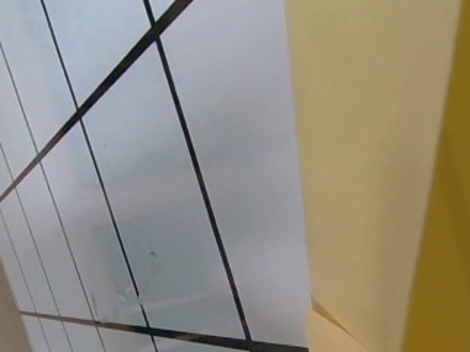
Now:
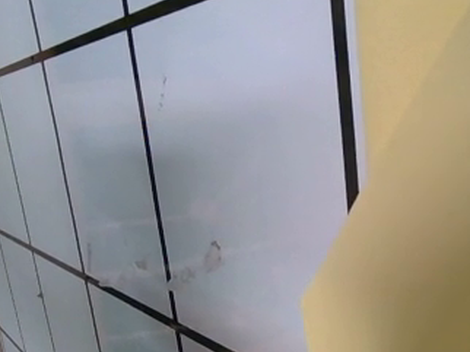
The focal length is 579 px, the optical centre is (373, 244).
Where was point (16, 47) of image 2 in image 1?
[23, 154]
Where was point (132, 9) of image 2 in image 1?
[79, 104]
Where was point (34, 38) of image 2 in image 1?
[31, 142]
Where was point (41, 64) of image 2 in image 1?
[40, 164]
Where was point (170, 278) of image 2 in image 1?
[138, 294]
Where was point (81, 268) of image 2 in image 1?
[91, 316]
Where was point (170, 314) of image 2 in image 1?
[144, 324]
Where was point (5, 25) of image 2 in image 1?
[14, 142]
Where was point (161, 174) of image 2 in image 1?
[117, 216]
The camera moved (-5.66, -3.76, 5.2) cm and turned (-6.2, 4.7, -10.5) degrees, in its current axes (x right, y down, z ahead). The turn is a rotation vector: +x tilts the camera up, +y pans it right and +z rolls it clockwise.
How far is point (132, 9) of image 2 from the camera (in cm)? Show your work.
Match in image 1: (79, 104)
Lens distortion: small
Corrected for the turn = (79, 104) rotated by (6.2, -4.7, 10.5) degrees = (43, -33)
Disparity in x = 43 - 132 = -89 px
Pixels from centre = 43 - 373 = -330 px
Depth = (focal length * move right - pixels from centre * move ahead) / disparity = (579 * (-5.66) - (-330) * 5.2) / (-89) = (-3277.14 - (-1716)) / (-89) = -1561.14 / (-89) = 17.5 cm
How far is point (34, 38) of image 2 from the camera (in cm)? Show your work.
Match in image 1: (31, 142)
Lens distortion: small
Corrected for the turn = (31, 142) rotated by (6.2, -4.7, 10.5) degrees = (-16, -3)
Disparity in x = -16 - 34 = -50 px
Pixels from centre = -16 - 373 = -389 px
Depth = (focal length * move right - pixels from centre * move ahead) / disparity = (579 * (-5.66) - (-389) * 5.2) / (-50) = (-3277.14 - (-2022.8)) / (-50) = -1254.34 / (-50) = 25.1 cm
